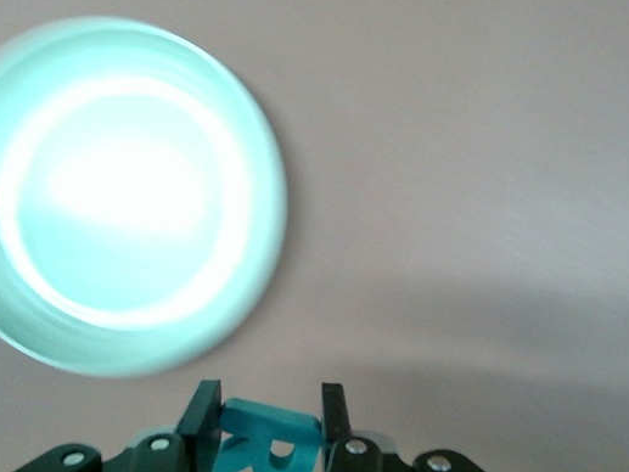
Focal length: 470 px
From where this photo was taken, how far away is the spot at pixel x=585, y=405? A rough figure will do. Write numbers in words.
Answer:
Twenty-nine centimetres.
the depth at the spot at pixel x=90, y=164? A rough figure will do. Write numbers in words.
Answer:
Twenty-eight centimetres.
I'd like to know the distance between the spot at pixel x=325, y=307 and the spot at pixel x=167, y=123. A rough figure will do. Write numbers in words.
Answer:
Fifteen centimetres.
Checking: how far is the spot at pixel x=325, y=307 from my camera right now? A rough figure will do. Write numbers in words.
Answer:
Twenty-nine centimetres.
